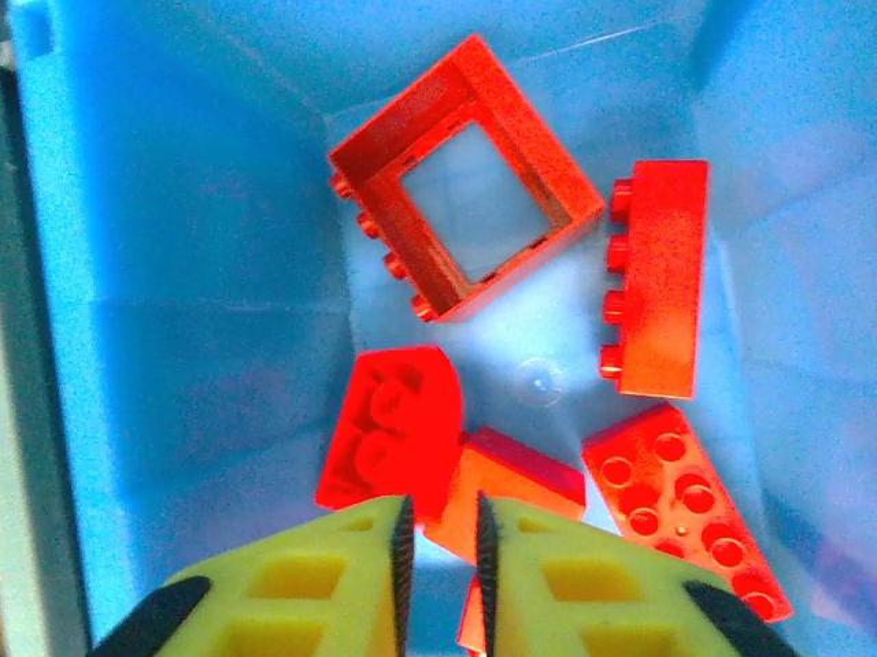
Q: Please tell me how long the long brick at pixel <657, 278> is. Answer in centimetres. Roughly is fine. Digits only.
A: 6
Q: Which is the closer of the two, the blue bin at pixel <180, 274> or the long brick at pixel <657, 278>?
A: blue bin
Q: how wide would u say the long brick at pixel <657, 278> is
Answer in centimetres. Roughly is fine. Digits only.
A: 2
